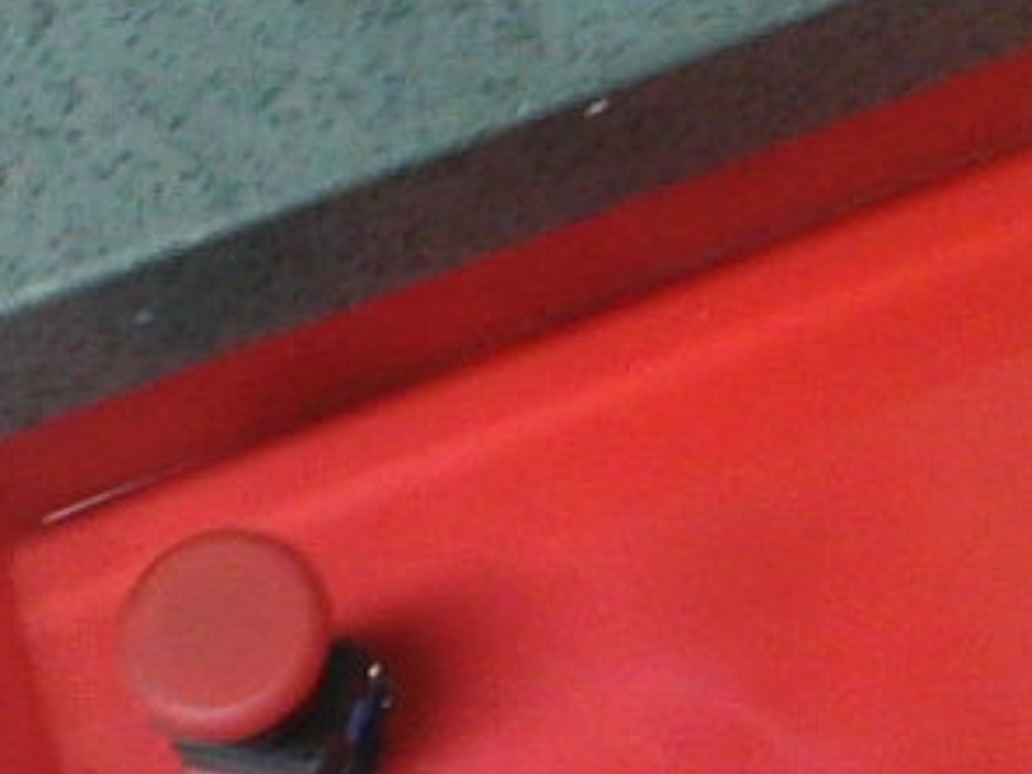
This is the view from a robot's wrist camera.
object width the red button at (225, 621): 3.5 cm
